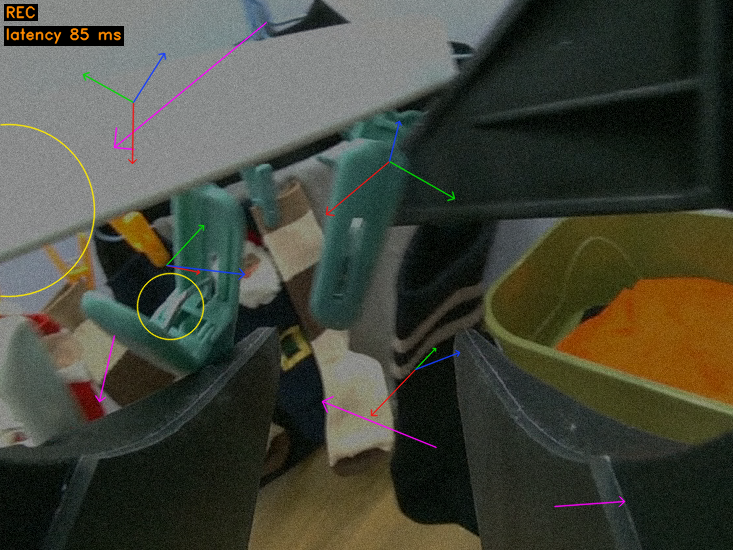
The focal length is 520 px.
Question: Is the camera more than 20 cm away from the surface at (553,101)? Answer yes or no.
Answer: No.

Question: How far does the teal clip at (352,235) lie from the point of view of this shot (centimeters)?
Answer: 12.9 cm.

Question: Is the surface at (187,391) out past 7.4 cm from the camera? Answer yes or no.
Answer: Yes.

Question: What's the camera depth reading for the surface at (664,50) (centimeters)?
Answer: 9.4 cm.

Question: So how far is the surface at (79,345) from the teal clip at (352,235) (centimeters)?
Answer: 37.9 cm.

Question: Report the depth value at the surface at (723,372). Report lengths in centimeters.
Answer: 45.8 cm.

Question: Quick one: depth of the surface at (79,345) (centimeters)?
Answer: 42.4 cm.

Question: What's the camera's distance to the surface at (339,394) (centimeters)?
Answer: 51.0 cm.

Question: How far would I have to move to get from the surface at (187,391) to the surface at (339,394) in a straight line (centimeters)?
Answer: 42.4 cm.

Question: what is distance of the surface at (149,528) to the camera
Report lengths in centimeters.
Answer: 7.0 cm.

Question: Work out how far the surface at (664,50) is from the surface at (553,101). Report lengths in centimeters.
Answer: 2.2 cm.

